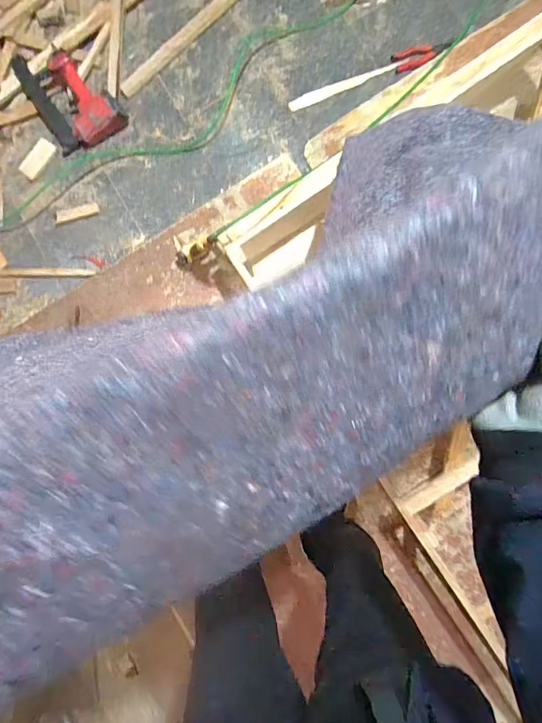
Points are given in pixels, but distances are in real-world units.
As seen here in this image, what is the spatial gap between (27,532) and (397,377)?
0.808 feet

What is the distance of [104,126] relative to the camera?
1360 mm

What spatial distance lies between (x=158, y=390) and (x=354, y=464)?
142mm

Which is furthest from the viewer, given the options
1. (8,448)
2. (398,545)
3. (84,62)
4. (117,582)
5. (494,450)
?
(84,62)

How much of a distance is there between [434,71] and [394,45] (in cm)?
18.0

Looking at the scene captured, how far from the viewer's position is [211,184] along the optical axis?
1345 millimetres

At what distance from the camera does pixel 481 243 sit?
27.7 centimetres

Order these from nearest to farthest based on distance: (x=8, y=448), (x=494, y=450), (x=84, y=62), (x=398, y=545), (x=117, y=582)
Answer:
(x=8, y=448) < (x=117, y=582) < (x=494, y=450) < (x=398, y=545) < (x=84, y=62)

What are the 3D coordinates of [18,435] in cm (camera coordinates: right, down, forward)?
(-14.3, 4.2, 23.3)

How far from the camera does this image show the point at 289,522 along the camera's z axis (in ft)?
0.926

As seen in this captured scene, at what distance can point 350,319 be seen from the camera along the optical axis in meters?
0.261

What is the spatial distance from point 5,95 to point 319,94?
3.453ft

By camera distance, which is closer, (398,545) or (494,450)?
(494,450)

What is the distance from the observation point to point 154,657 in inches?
50.70

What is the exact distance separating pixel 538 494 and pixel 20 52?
1908 millimetres

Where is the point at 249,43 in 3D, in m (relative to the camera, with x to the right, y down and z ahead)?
(-0.072, -1.075, 1.394)

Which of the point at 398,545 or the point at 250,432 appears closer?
the point at 250,432

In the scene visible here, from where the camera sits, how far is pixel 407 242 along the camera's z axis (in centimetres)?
26.2

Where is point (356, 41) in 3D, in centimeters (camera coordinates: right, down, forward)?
(29.0, -108.8, 139.8)

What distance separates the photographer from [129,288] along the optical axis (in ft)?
4.262

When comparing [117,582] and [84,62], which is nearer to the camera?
[117,582]

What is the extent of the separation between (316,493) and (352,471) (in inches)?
1.17

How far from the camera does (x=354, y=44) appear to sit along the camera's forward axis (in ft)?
4.576
